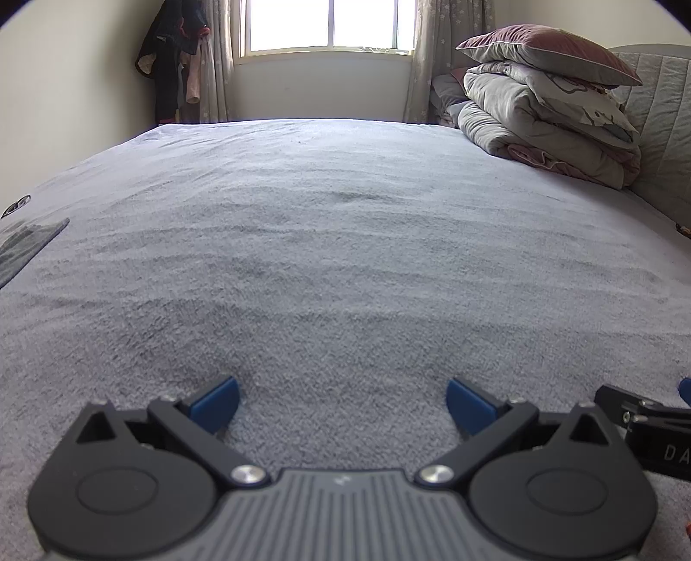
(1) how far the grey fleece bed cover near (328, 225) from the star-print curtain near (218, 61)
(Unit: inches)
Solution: 95.6
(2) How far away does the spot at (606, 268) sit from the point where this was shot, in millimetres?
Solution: 266
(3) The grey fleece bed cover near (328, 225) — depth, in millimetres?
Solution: 300
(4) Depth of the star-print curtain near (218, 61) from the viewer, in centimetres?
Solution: 175.3
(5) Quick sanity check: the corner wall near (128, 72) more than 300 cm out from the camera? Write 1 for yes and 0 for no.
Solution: 0
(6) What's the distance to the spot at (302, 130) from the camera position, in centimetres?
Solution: 95.4
